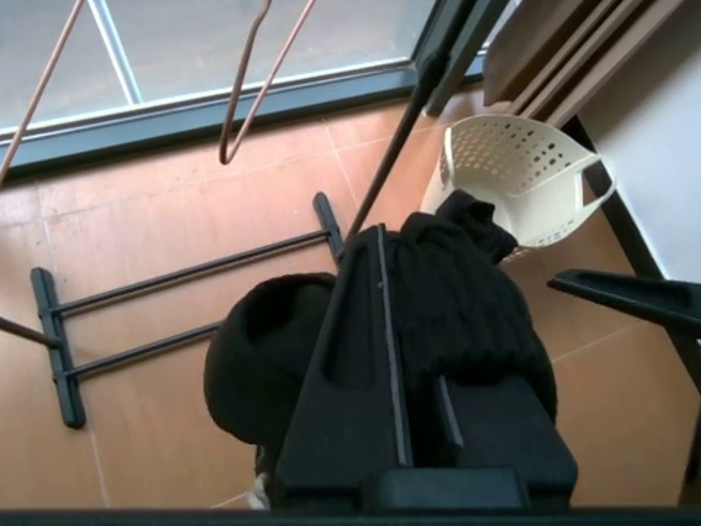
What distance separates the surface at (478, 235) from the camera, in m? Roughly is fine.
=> 1.12
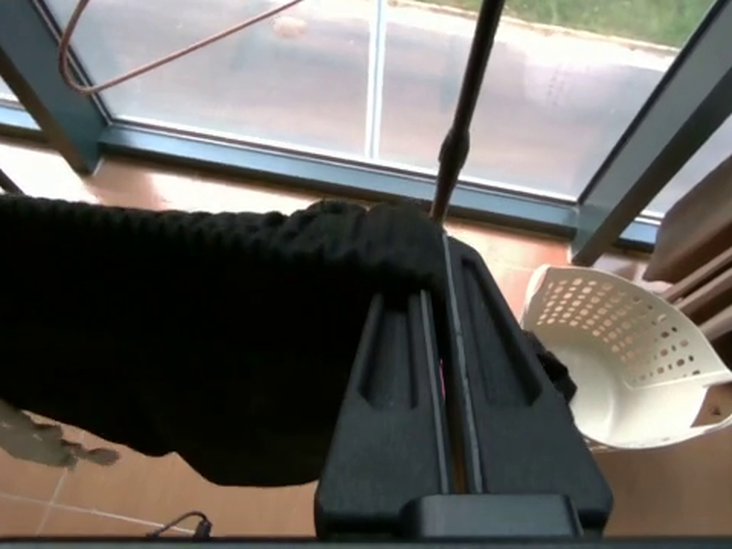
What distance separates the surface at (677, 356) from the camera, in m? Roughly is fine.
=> 1.09
